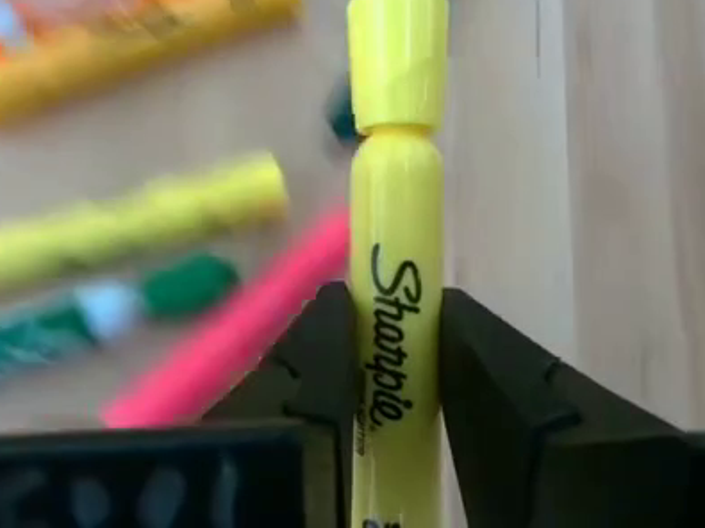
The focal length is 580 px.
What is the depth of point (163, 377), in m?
0.17
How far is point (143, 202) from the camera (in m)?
0.18
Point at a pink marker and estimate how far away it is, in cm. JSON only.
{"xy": [191, 379], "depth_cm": 16.7}
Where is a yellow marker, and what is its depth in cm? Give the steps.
Location: (398, 13)
Edge pixels: (352, 248), (441, 248)
Apparent span = 441 - 352 = 89 px
Real span ≈ 1.4 cm
Depth = focal length · real span / apparent span = 580 · 1.4 / 89 = 9.1 cm
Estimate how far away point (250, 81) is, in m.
0.21
